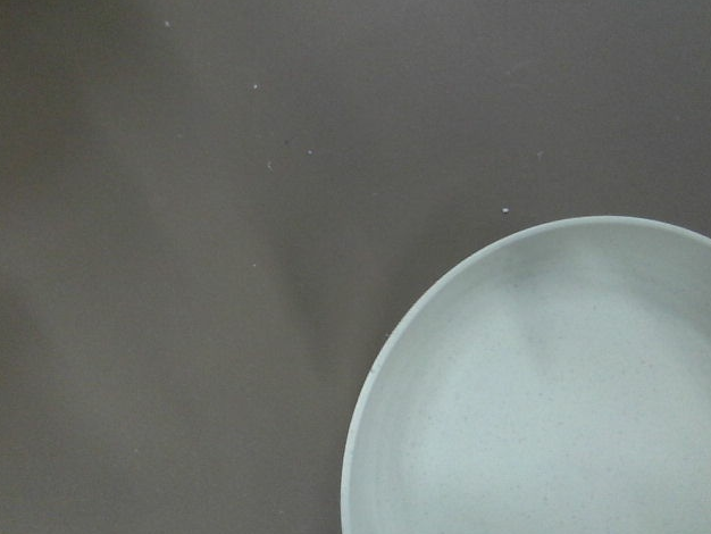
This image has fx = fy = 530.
3D dist the point at [19, 489] to the point at [496, 265]: 0.20 metres
the point at [176, 156] depth: 0.20 metres
measured depth of the point at [569, 185]: 0.22 metres
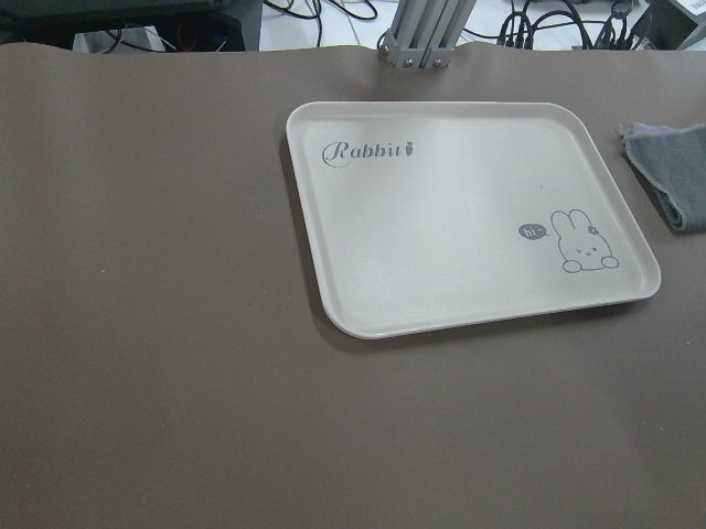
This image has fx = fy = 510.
3D dist the point at [613, 417] to the point at [527, 371]: 0.07 metres
the point at [551, 203] depth: 0.47 metres
measured depth of the point at [499, 240]: 0.44 metres
